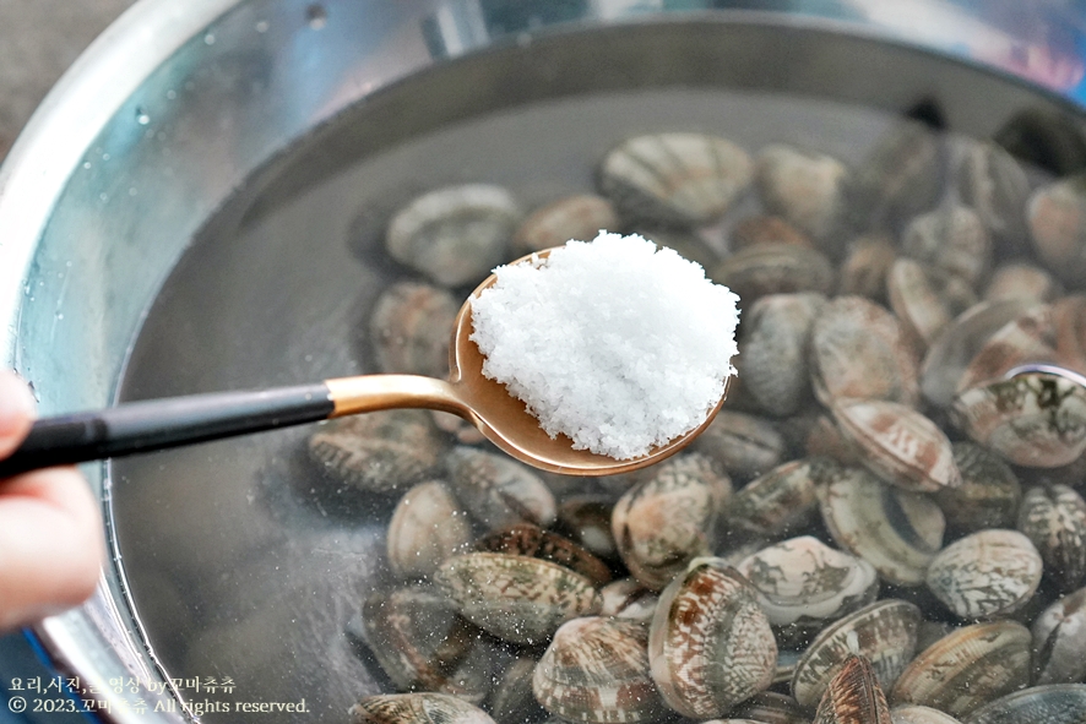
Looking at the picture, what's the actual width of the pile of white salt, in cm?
~4.7 centimeters.
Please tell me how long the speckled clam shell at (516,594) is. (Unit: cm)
~3.7 centimeters.
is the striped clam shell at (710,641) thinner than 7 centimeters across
Yes.
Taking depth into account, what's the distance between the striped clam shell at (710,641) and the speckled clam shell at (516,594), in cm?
~4.4 centimeters.
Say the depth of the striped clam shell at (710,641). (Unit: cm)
~28.4 centimeters.
